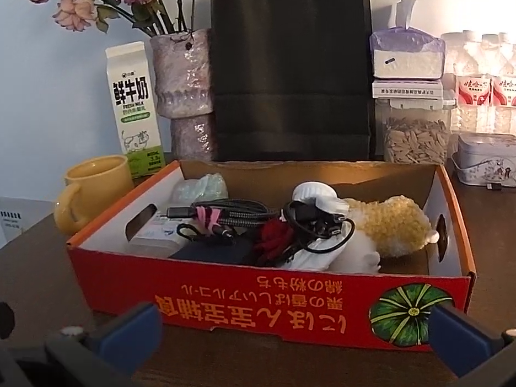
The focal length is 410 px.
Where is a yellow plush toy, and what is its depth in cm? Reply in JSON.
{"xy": [397, 224], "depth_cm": 36.1}
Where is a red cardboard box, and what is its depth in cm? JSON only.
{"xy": [382, 311], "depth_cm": 26.9}
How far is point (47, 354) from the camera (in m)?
0.07
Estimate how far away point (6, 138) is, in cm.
99.1
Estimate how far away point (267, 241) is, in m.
0.36
